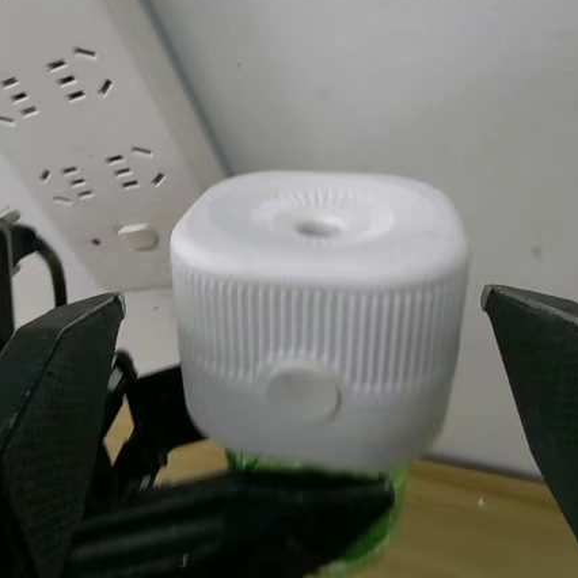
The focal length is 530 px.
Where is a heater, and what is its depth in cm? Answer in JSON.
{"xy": [320, 314], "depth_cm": 8.8}
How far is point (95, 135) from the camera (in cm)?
21.4
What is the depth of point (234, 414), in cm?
10.3
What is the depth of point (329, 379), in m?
0.092
